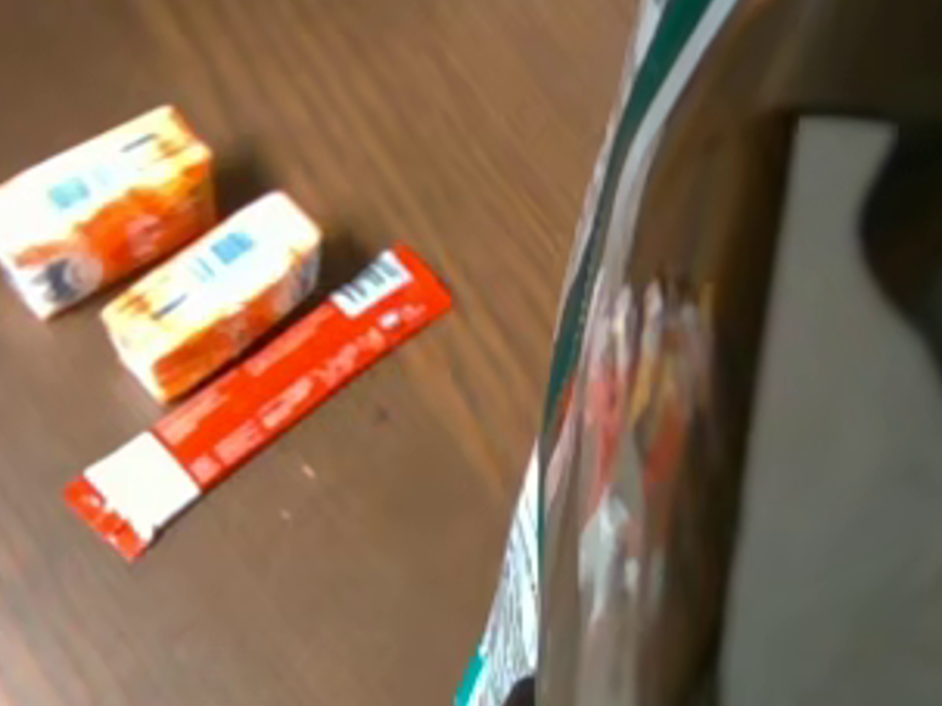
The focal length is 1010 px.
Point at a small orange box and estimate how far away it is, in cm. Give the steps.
Location: (107, 206)
Endpoints: (2, 262), (210, 150)
Span in the image = √((210 − 2)² + (262 − 150)²) = 236 px
True span ≈ 7.6 cm
Depth = focal length × true span / span in the image = 1010 × 7.6 / 236 = 32.5 cm
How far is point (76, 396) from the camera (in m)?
0.362
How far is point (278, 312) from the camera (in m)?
0.371
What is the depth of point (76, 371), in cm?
36.5
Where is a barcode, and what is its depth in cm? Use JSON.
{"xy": [383, 275], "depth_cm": 40.2}
